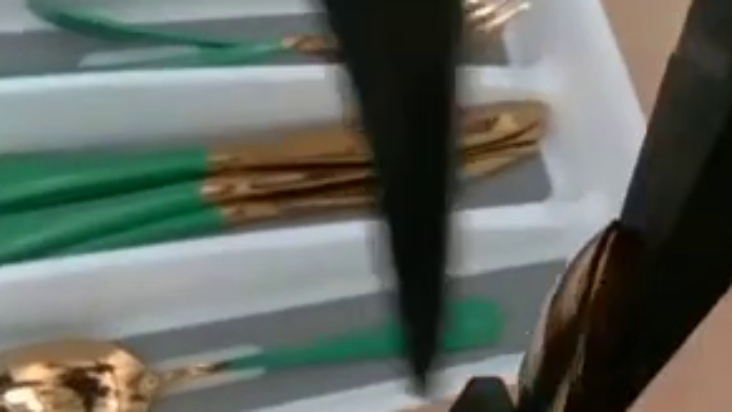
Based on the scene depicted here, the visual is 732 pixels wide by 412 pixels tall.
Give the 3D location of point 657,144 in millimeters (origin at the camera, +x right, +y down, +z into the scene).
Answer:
(37, -8, 100)

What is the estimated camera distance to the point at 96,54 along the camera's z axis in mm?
311

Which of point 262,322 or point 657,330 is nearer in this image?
point 657,330

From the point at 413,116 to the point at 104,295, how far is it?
0.597 feet

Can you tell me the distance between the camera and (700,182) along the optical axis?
0.296ft

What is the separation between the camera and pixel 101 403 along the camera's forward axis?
0.811 feet

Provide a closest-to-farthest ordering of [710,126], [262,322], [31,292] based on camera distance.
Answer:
1. [710,126]
2. [31,292]
3. [262,322]

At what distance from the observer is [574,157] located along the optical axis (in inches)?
12.16

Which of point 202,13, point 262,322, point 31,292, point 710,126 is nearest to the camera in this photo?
point 710,126

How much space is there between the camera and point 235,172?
0.965ft

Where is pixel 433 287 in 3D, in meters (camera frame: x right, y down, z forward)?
(0.010, 0.011, 0.111)

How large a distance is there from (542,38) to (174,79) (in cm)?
13.8

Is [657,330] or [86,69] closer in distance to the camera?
[657,330]

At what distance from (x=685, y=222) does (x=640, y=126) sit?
20.7 cm

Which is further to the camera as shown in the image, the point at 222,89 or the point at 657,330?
the point at 222,89

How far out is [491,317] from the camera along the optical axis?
29.7cm

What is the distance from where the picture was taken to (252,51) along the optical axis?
32.3 centimetres

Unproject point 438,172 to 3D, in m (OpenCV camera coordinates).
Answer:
(0.009, -0.004, 0.101)

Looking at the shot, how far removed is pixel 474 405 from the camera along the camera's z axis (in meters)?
0.09

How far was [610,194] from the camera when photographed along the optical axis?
0.951ft

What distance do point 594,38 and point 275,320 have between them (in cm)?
15.4

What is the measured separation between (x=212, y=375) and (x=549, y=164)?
151mm
